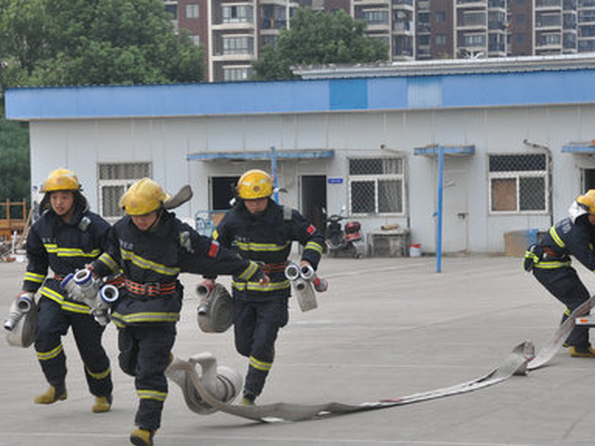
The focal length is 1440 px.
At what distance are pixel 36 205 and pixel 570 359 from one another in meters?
30.2

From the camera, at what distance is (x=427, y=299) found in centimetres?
2455

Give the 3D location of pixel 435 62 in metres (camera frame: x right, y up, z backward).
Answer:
(6.10, 7.06, -63.74)

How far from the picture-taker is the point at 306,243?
453 inches

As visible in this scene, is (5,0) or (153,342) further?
(5,0)

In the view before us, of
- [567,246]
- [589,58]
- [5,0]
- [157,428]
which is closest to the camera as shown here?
[157,428]

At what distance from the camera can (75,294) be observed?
416 inches

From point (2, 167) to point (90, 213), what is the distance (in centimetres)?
5497

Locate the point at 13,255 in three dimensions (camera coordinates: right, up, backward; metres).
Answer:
(-8.62, -0.99, -43.69)

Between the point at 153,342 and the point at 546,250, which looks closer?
the point at 153,342

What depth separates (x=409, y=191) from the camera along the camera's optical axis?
4350 centimetres

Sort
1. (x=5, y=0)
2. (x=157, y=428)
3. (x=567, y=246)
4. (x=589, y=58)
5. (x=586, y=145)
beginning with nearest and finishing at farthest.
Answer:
1. (x=157, y=428)
2. (x=567, y=246)
3. (x=586, y=145)
4. (x=589, y=58)
5. (x=5, y=0)

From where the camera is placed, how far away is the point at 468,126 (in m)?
42.7

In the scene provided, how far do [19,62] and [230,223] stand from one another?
2705 inches

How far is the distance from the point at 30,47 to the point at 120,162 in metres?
34.9

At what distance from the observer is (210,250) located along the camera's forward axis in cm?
1007

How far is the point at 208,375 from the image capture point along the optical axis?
1046cm

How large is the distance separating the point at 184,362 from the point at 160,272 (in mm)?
683

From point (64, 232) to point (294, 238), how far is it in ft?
5.98

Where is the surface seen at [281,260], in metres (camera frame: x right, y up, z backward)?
(-0.12, -0.30, -11.39)

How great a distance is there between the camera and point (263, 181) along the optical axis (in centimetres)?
1130

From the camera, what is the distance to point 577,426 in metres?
10.0

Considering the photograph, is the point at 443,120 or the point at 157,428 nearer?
the point at 157,428
